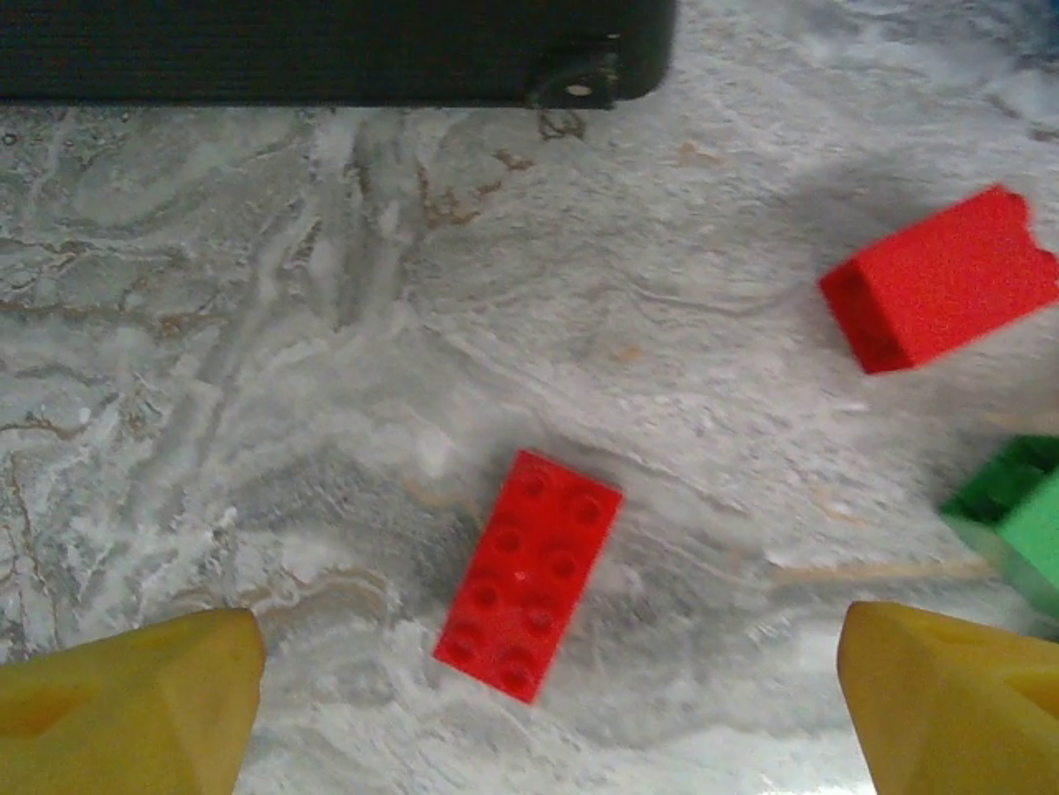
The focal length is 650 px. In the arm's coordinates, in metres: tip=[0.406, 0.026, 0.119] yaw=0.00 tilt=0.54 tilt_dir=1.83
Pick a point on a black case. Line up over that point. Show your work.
Black case: at (541, 53)
Spot straight below the gripper: (593, 550)
Error right in the picture ≈ -0.010 m
Error up in the picture ≈ 0.125 m
Picture right, in the arm's axes = (cos(yaw), sin(yaw)) = (cos(0.00), sin(0.00)) = (1.000, 0.000)
Picture up, in the arm's axes = (-sin(yaw), cos(yaw)) = (0.000, 1.000)
Move = error right · picture right + error up · picture up = -0.010 · (1.000, 0.000) + 0.125 · (0.000, 1.000) = (-0.010, 0.125) m
Target = tip + move = (0.406, 0.026) + (-0.010, 0.125) = (0.396, 0.151) m
Distance to move = √((-0.010)² + 0.125²) = 0.125 m
Lined up to begin with (within 0.02 m)? 0.125 ≥ 0.02, so no
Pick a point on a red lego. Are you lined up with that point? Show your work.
Red lego: at (541, 542)
Spot straight below the gripper: (593, 550)
Error right in the picture ≈ -0.014 m
Error up in the picture ≈ 0.002 m
Picture right, in the arm's axes = (cos(yaw), sin(yaw)) = (cos(0.00), sin(0.00)) = (1.000, 0.000)
Picture up, in the arm's axes = (-sin(yaw), cos(yaw)) = (0.000, 1.000)
Move = error right · picture right + error up · picture up = -0.014 · (1.000, 0.000) + 0.002 · (0.000, 1.000) = (-0.014, 0.002) m
Target = tip + move = (0.406, 0.026) + (-0.014, 0.002) = (0.392, 0.028) m
Distance to move = √((-0.014)² + 0.002²) = 0.014 m
Lined up (within 0.02 m)? 0.014 < 0.02, so yes
